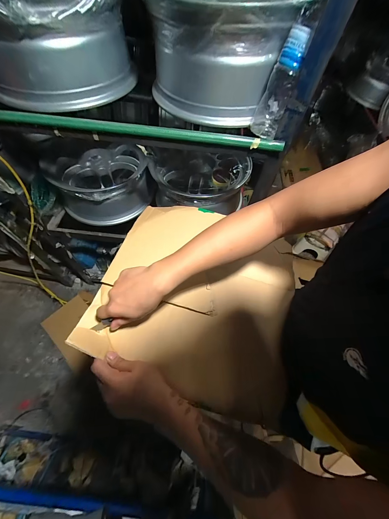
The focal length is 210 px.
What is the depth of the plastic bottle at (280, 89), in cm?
46.6
